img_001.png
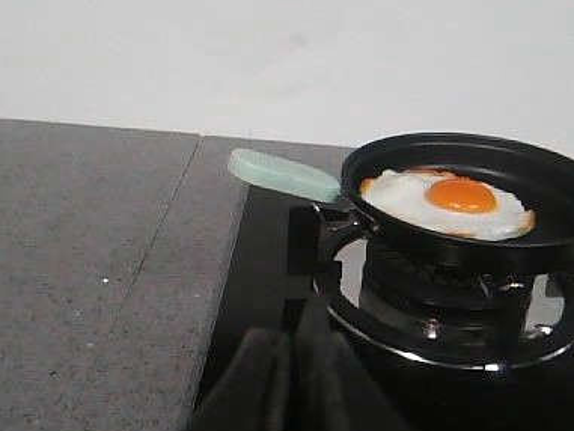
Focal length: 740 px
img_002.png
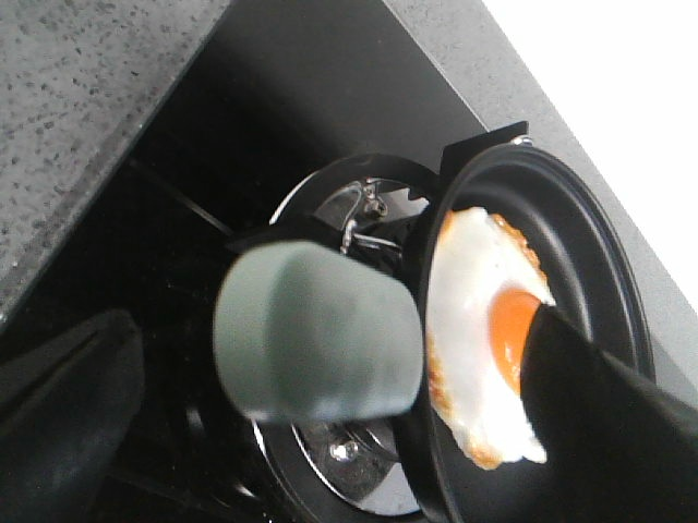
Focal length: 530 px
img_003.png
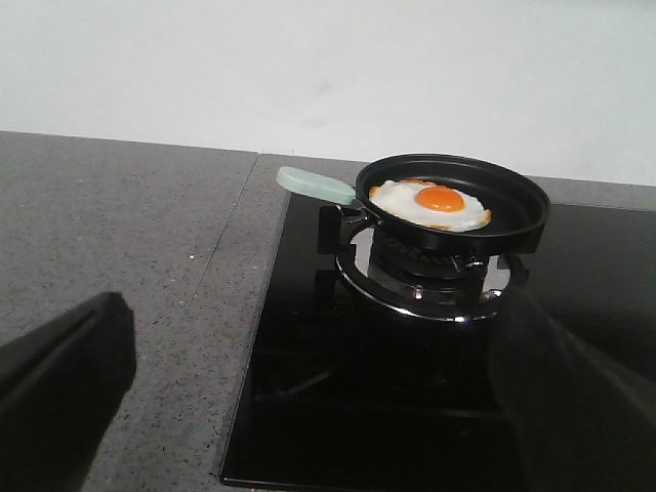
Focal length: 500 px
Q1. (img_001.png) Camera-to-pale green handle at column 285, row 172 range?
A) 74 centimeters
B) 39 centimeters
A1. B)

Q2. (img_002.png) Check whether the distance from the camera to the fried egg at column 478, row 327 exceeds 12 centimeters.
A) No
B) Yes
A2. B)

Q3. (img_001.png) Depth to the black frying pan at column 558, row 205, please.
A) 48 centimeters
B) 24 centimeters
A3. A)

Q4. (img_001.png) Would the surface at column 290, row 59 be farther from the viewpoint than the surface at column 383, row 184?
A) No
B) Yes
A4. B)

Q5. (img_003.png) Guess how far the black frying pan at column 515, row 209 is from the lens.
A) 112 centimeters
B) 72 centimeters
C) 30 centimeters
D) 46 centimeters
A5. D)

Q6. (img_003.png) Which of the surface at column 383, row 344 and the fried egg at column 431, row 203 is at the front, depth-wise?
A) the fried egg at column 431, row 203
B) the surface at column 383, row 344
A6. B)

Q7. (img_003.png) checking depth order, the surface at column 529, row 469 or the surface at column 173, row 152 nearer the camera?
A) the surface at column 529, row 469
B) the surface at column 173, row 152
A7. A)

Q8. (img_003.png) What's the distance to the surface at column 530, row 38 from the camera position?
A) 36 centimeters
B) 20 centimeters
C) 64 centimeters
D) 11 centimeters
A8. C)

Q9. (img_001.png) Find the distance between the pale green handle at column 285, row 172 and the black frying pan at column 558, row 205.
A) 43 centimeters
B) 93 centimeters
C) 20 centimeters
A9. C)

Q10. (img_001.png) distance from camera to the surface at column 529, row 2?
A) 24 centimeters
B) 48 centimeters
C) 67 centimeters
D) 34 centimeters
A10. C)

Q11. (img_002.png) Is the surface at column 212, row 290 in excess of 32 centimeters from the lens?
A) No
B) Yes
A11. A)

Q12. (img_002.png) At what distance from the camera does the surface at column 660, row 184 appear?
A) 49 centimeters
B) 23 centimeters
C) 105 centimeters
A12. A)

